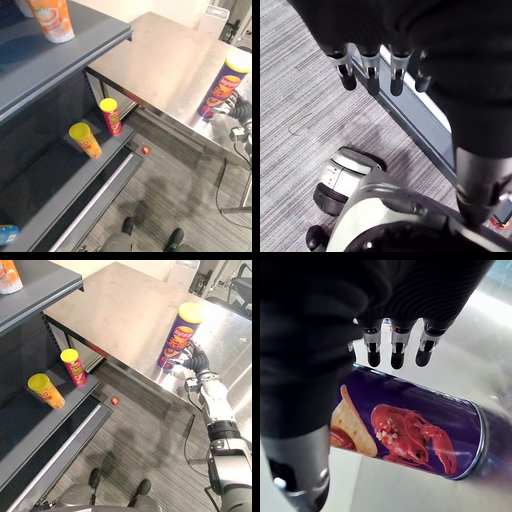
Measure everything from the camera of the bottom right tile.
1. Of the point at <509, 465> and the point at <434, 320>, is the latter farther from the camera? Write 1 for yes and 0 for no.
0
2. Of the point at <480, 420> and the purple can @ <419, 436>, is the latter farther from the camera? Write 1 for yes and 0 for no.
0
3. Of the point at <430, 288> and the point at <454, 465>, is the latter farther from the camera? Write 1 for yes and 0 for no.
1
4. Camera distance of the point at <380, 303>? A rough figure will do.
6 cm
5. How far back from the lens is the point at <405, 298>? A rough figure will do.
8 cm
